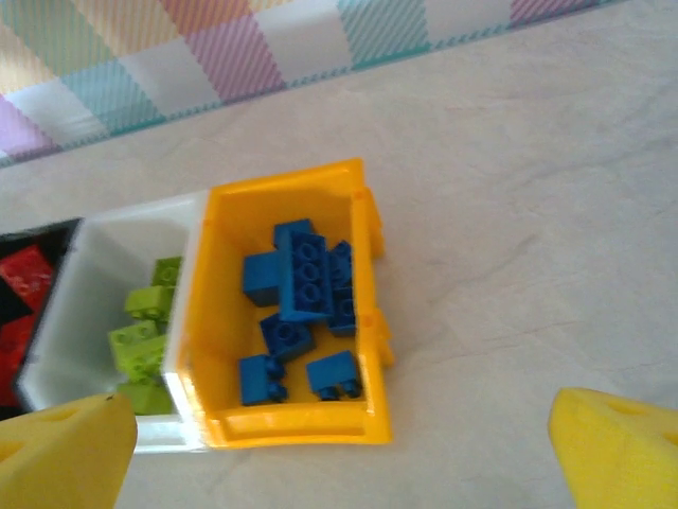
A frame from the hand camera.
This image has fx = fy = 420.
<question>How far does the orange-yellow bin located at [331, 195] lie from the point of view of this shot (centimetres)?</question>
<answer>Roughly 30.7 cm.</answer>
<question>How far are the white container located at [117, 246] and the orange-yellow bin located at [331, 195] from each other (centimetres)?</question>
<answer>Roughly 20.0 cm.</answer>
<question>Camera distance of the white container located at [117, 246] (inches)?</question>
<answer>Roughly 14.3 in.</answer>
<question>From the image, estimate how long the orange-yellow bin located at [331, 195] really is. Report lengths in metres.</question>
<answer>Roughly 0.180 m.</answer>
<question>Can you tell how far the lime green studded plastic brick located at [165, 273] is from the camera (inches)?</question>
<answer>Roughly 14.3 in.</answer>
